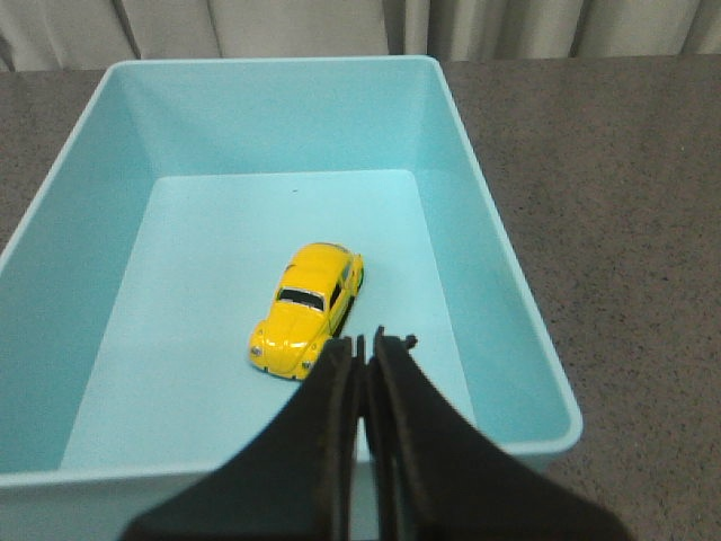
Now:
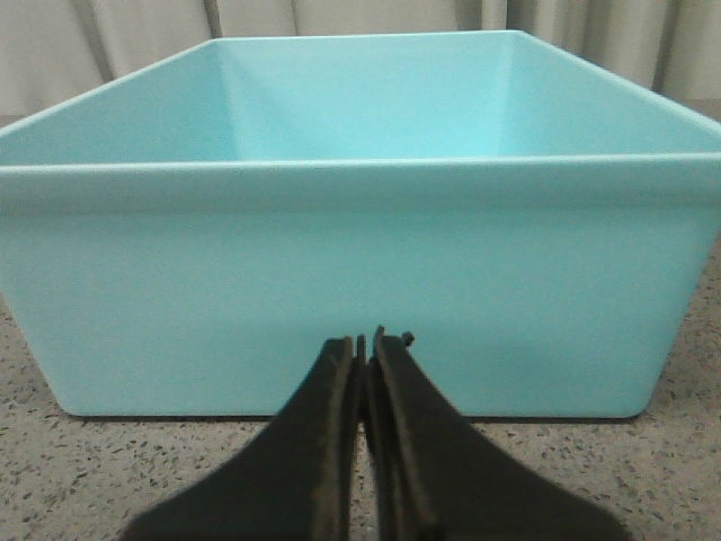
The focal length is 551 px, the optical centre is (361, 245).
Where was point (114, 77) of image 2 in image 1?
[0, 31]
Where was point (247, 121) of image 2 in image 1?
[162, 138]
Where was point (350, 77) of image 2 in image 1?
[268, 98]
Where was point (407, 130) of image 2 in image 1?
[327, 145]
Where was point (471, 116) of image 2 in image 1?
[390, 133]
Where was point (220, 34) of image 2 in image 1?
out of view
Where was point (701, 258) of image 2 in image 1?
hidden
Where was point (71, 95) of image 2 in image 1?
out of view
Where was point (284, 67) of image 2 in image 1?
[197, 88]
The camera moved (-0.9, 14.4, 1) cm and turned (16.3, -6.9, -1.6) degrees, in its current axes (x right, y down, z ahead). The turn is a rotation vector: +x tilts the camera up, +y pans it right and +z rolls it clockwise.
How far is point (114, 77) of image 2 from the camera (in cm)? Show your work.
Match in image 1: (0, 31)
Lens distortion: small
Corrected for the turn = (0, 31) rotated by (-16.3, 6.9, 1.6) degrees = (111, 198)
Parallax in y = 198 - 77 = 121 px
Pixels from centre = 198 - 245 = -47 px
Depth = (focal length * move down - pixels from centre * move ahead) / parallax = (551 * 14.4 - (-47) * 1) / 121 = (7934.4 - (-47)) / 121 = 7981.4 / 121 = 66.0 cm
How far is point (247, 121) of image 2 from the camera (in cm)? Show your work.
Match in image 1: (162, 138)
Lens distortion: small
Corrected for the turn = (162, 138) rotated by (-16.3, 6.9, 1.6) degrees = (238, 293)
Parallax in y = 293 - 121 = 172 px
Pixels from centre = 293 - 245 = 48 px
Depth = (focal length * move down - pixels from centre * move ahead) / parallax = (551 * 14.4 - 48 * 1) / 172 = (7934.4 - 48) / 172 = 7886.4 / 172 = 45.9 cm
